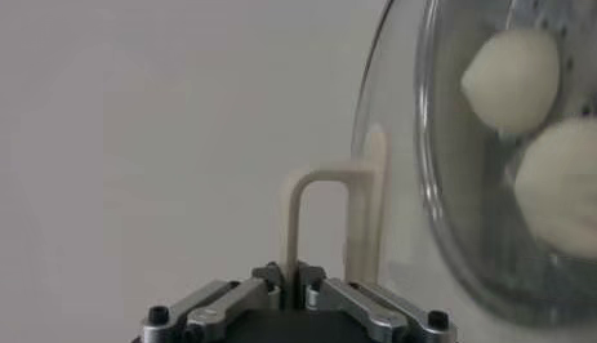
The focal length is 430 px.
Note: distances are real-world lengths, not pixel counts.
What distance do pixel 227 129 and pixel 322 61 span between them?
150mm

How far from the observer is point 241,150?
55.3cm

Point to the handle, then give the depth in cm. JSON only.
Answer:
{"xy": [335, 213], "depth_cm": 56.2}

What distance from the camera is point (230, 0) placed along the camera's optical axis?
0.533m

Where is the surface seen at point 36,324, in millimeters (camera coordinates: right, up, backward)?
(-374, -218, -578)

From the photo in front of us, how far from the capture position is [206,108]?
0.547 meters

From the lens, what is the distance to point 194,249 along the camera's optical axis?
565 mm

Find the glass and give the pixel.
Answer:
[404,121]

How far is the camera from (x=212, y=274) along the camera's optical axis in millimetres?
569

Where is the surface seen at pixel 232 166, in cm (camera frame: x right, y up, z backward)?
(-8.7, 0.6, -55.5)

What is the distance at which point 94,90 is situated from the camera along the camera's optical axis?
54.3cm

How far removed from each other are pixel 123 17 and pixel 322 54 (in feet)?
0.856

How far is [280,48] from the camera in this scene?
0.541 metres

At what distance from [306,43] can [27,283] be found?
506 millimetres

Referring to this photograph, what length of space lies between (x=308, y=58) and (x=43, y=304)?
0.501 m

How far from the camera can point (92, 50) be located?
537mm
